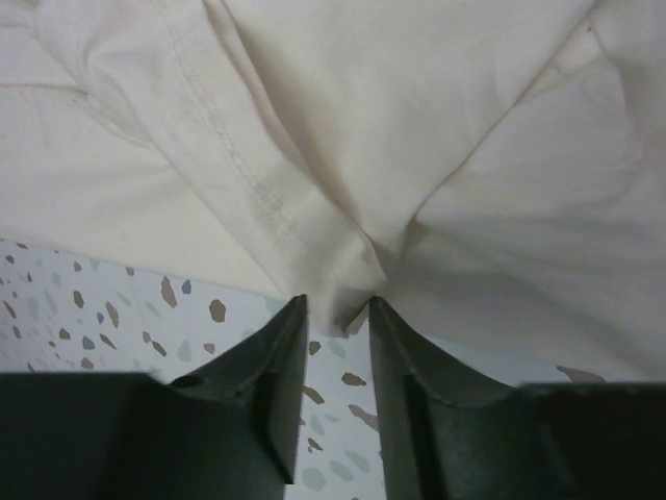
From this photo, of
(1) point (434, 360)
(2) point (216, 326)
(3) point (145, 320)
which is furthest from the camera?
(3) point (145, 320)

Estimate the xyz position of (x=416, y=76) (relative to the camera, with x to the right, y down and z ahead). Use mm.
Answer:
(25, -59, 134)

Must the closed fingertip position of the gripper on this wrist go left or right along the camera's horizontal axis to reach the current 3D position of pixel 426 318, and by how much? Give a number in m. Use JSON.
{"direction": "right", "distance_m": 0.036}

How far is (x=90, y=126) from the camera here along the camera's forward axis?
0.721 feet

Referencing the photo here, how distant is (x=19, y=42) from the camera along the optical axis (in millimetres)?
220

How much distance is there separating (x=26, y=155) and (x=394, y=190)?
0.808ft

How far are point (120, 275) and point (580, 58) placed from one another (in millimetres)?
269

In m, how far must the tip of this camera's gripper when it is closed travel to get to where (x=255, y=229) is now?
0.044

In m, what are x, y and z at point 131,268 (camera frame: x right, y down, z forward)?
(-0.132, 0.007, 0.257)

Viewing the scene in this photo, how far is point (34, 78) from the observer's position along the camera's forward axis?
0.226 metres

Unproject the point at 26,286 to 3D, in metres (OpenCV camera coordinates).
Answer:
(-0.263, 0.025, 0.338)

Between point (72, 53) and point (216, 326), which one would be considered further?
point (216, 326)

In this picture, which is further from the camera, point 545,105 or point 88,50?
point 88,50

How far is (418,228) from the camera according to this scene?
0.502ft

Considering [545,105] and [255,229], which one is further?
[255,229]

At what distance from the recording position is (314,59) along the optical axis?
146 millimetres

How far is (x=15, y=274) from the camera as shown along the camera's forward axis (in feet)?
1.116

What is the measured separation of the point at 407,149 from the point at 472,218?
0.033 m

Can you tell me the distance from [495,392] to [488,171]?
0.372 feet

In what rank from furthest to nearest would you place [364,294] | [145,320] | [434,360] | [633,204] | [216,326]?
[145,320]
[216,326]
[364,294]
[633,204]
[434,360]

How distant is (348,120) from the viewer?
149 mm

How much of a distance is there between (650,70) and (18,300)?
45.3cm

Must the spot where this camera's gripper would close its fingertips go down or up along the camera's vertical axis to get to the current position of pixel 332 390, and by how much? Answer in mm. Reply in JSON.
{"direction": "down", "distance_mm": 51}

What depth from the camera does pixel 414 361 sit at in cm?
8.6

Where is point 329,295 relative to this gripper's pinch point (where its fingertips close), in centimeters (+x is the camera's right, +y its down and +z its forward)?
(-0.3, -0.3, 0.6)

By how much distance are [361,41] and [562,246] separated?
0.095m

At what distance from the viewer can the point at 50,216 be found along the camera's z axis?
256 mm
